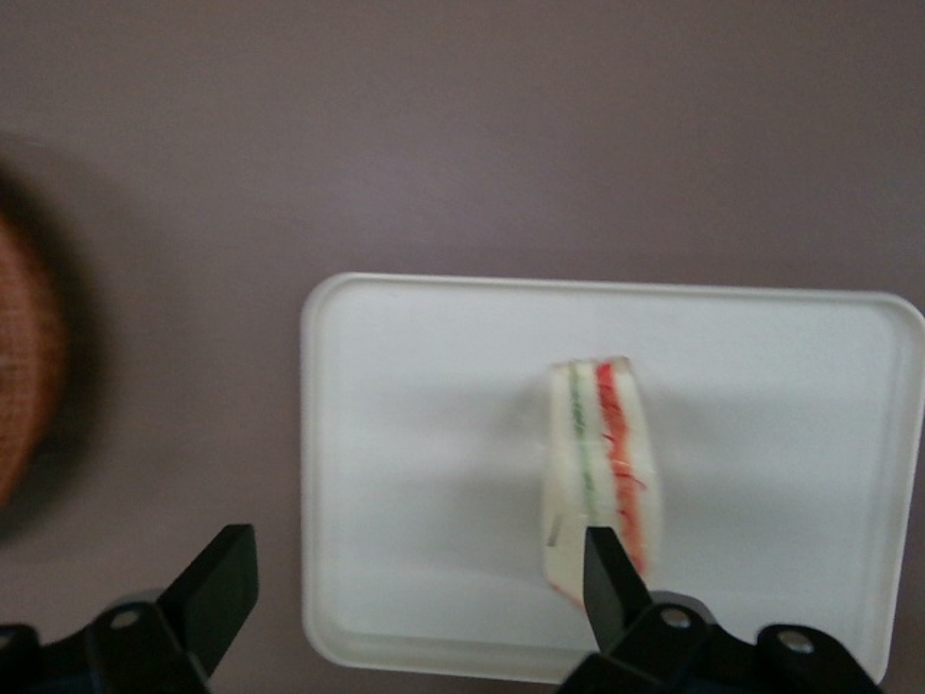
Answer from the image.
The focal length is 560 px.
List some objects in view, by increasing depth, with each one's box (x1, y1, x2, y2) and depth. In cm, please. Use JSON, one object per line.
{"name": "brown wicker basket", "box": [0, 215, 66, 506], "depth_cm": 31.6}
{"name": "white plastic tray", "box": [302, 275, 925, 682], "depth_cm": 34.7}

